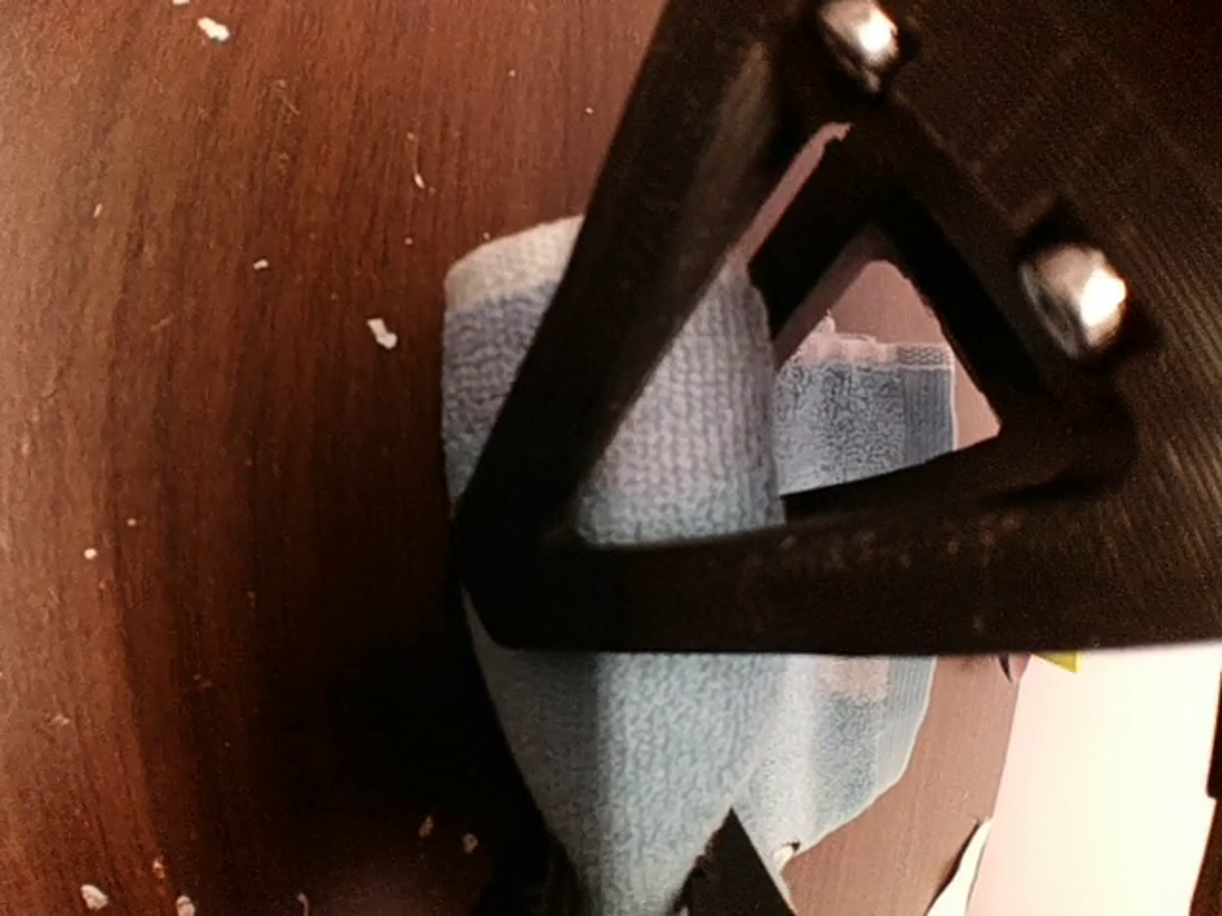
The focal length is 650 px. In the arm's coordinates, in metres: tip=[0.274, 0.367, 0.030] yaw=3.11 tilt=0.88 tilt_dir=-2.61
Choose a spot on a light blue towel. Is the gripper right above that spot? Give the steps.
Light blue towel: at (638, 749)
Going straight down, the gripper lands at: (551, 762)
Error right in the image ≈ -0.020 m (as if seen from straight overhead; perspective puts the point's pixel right of the landing spot)
Error up in the image ≈ 0.023 m
Image right, in the arm's axes = (cos(yaw), sin(yaw)) = (cos(3.11), sin(3.11)) = (-1.000, 0.032)
Image up, in the arm's axes = (-sin(yaw), cos(yaw)) = (-0.032, -1.000)
Move = error right × image right + error up × image up = -0.020 × (-1.000, 0.032) + 0.023 × (-0.032, -1.000) = (0.019, -0.024) m
New position = tip + move = (0.274, 0.367) + (0.019, -0.024) = (0.293, 0.343) m
Distance to move = √(0.019² + (-0.024)²) = 0.031 m
Lined up (within 0.02 m)? 0.031 ≥ 0.02, so no
